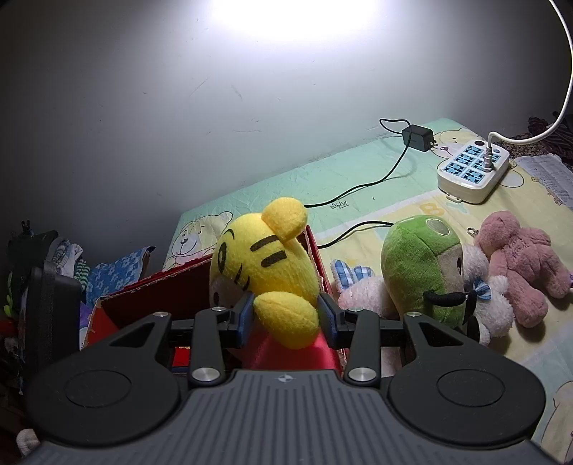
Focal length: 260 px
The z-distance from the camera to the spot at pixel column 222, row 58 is 46.7 cm.
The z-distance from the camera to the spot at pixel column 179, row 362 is 25.0 cm.
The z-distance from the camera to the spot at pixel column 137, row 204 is 65.1 cm.
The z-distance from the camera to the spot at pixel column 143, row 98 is 48.8 cm.
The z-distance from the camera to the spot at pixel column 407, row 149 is 53.8 cm.
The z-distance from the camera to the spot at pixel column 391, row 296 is 21.4 cm.
